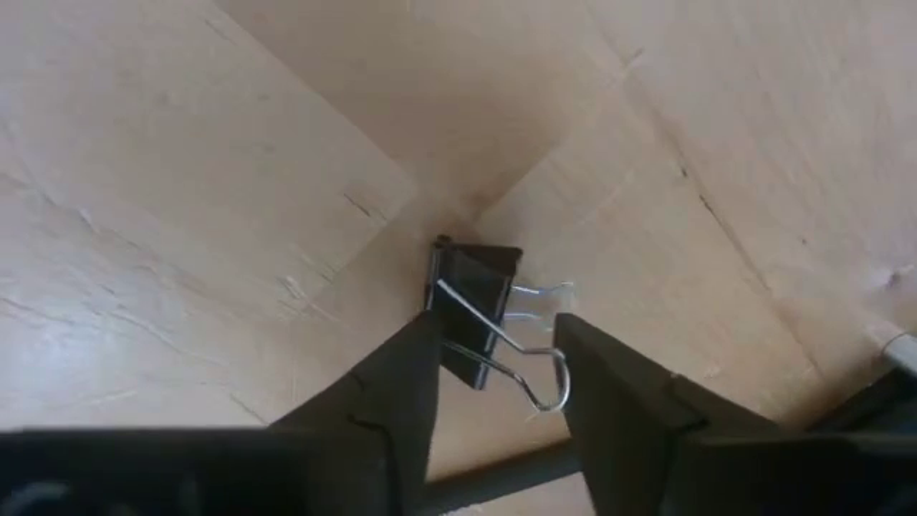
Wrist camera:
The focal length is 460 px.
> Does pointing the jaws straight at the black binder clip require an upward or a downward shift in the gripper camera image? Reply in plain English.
In the camera picture, the vertical way to aim at the black binder clip is up.
